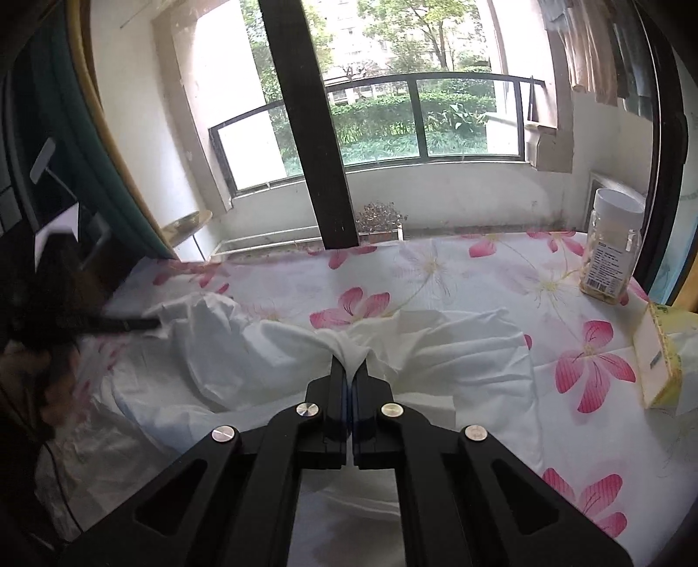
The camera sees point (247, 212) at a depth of 6.4 feet.
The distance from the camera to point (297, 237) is 6.5 feet.
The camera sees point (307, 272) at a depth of 1.2 feet.
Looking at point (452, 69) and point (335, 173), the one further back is point (452, 69).
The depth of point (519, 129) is 4.3 feet.
